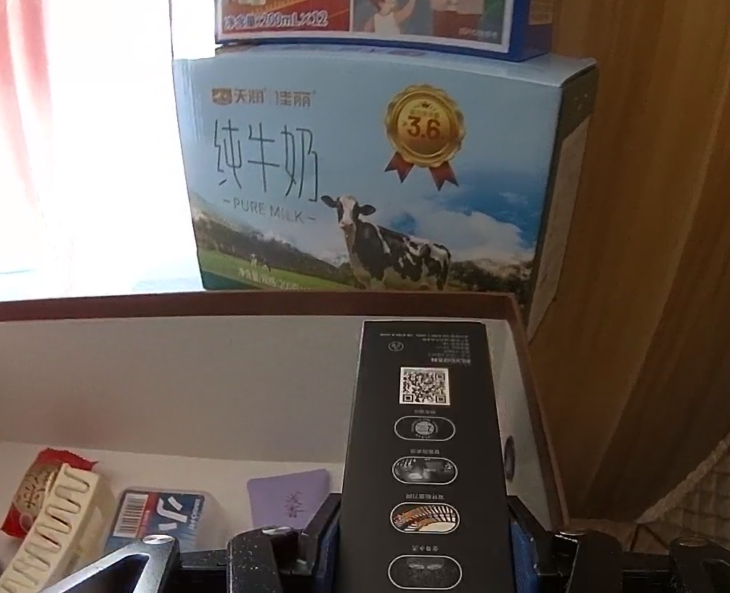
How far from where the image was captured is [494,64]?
27.5 cm

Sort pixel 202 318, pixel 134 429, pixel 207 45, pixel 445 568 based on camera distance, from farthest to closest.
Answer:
pixel 207 45 → pixel 134 429 → pixel 202 318 → pixel 445 568

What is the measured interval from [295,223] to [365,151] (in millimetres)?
80

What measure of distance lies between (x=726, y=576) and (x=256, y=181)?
1.172 ft

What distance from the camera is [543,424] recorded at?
0.584ft

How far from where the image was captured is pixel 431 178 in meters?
0.304

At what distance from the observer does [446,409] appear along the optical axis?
13.9 cm

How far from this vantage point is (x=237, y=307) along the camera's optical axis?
0.243 m

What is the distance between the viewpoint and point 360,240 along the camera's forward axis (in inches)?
13.78

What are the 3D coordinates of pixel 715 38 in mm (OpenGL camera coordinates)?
(302, 249, -376)

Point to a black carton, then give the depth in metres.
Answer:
[425, 456], 0.126 metres

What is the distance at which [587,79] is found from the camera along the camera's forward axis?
300 mm

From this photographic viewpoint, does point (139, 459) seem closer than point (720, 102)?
Yes

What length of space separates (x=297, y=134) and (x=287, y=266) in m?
0.102

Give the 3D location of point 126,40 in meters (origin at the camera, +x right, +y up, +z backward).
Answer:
(-0.669, 0.728, -1.291)

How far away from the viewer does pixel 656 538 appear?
1.757 ft

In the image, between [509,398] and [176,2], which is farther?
[176,2]

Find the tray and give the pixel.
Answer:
(207, 310)

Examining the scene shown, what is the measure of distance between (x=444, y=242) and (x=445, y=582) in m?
0.242
